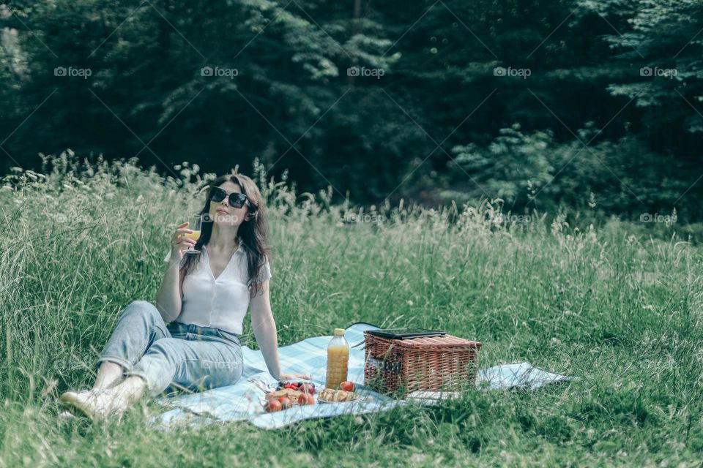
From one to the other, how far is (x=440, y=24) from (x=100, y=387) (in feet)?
36.1

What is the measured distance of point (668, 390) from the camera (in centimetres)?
336

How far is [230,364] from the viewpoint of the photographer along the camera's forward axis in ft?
11.5

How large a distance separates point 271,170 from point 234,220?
947 cm

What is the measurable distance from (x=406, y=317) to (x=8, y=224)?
262cm

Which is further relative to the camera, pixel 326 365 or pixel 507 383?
pixel 326 365

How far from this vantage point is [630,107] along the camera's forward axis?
36.9ft

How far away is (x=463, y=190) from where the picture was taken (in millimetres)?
11656

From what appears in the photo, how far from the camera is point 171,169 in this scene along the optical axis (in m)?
12.4

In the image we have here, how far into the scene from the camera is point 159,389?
3.06 metres

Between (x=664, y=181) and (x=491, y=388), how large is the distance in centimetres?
790

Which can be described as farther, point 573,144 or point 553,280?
point 573,144

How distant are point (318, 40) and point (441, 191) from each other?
3.30 meters

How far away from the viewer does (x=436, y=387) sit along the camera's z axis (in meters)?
3.42

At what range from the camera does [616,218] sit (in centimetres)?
980

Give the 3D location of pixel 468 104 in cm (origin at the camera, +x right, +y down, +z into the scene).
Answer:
(209, -232, 1261)

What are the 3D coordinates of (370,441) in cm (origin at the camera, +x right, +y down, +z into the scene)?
(8, 82, 278)

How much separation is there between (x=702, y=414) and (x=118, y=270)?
3.16 meters

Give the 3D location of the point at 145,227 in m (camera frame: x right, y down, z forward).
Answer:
(-1.33, -0.04, 4.55)

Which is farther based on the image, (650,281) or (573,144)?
(573,144)

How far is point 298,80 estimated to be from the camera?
40.8 feet

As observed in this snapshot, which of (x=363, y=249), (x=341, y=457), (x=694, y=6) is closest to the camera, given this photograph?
(x=341, y=457)

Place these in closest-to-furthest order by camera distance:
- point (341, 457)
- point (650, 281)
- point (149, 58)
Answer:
point (341, 457) < point (650, 281) < point (149, 58)
